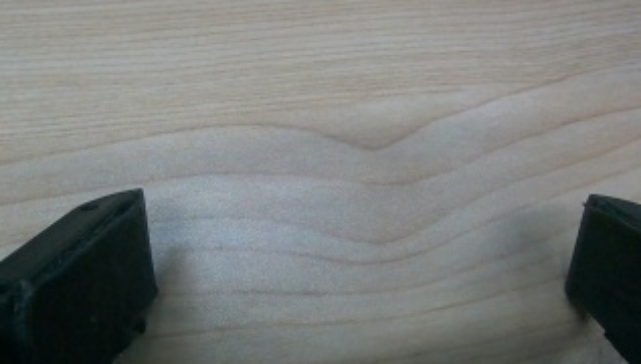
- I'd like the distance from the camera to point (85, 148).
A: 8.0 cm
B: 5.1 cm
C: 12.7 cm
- C
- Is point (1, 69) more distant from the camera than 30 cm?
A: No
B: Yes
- A
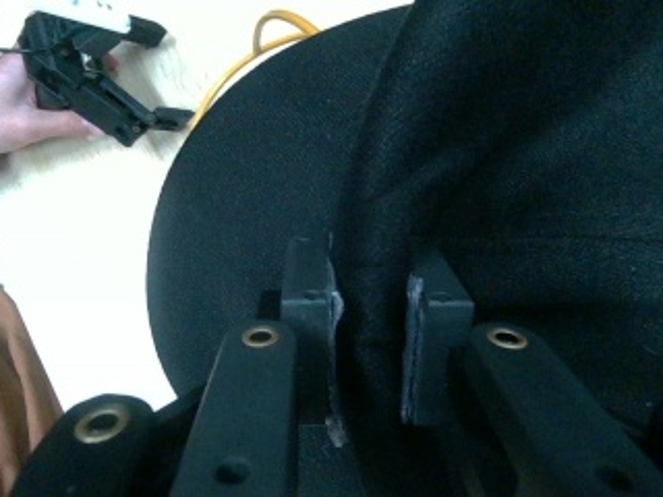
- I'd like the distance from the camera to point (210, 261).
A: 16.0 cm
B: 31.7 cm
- A
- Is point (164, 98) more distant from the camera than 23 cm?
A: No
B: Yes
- B
